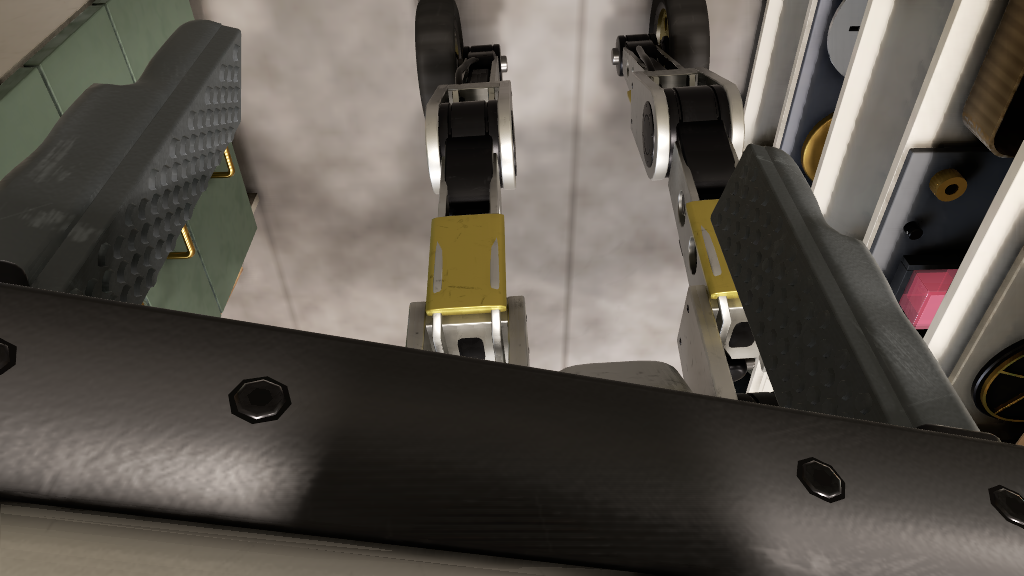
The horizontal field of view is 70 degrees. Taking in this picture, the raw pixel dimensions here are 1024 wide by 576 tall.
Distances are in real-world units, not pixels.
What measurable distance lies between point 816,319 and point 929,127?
751mm

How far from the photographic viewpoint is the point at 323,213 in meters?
1.44

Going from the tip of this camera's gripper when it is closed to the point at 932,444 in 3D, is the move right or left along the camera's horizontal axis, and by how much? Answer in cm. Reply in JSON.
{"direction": "right", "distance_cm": 4.6}

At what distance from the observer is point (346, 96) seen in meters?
1.28

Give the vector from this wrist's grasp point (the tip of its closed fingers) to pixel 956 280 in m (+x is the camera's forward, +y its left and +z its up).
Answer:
(0.527, -0.414, -0.025)

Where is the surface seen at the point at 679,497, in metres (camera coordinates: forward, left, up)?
(0.062, -0.014, -0.018)

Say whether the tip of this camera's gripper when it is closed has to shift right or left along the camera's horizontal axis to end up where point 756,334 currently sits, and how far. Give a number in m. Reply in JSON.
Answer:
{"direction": "right", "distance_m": 0.047}

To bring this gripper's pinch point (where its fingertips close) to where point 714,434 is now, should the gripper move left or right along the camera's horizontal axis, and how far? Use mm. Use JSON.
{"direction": "right", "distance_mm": 22}

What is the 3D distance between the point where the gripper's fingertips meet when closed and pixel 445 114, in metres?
0.64

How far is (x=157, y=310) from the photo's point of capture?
6.4 cm

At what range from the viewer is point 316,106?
4.241ft

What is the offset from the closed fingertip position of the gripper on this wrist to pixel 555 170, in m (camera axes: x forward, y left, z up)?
(1.239, -0.085, 0.191)

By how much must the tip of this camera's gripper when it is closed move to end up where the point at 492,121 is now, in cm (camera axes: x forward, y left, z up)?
(60.9, 1.7, 14.1)

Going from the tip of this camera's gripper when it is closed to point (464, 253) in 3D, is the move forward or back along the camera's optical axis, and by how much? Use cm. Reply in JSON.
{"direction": "forward", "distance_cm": 50.2}

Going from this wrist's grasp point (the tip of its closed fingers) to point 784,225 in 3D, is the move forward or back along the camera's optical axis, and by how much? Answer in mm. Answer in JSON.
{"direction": "back", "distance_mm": 18}

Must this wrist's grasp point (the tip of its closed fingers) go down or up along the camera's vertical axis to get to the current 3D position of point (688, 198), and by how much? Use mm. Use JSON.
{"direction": "up", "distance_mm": 53}

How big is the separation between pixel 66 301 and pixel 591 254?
4.851 feet

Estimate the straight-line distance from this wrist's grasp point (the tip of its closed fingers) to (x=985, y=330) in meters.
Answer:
0.71

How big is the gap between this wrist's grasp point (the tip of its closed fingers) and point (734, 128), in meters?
0.65

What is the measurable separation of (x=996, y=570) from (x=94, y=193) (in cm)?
10.5
